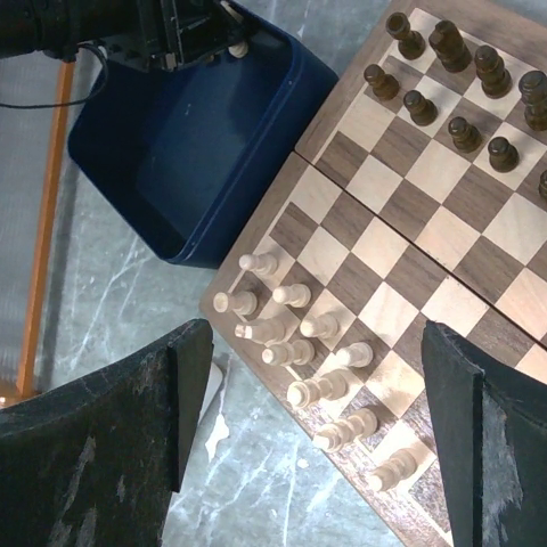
- If we only count the gripper's forward direction, how far is the board near (421,237) from the fingertips in millimetres? Format: JSON
- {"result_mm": 129}
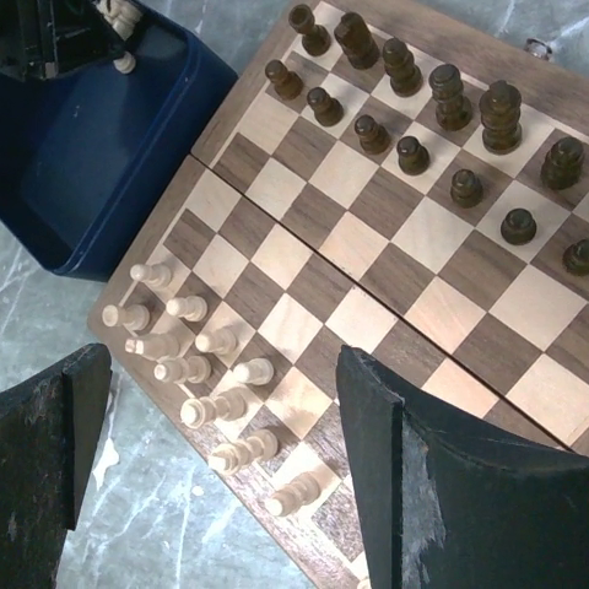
- If we only count the gripper's forward direction, how far is the board near (498,296) from the fingertips in millimetres? Format: JSON
- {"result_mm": 85}
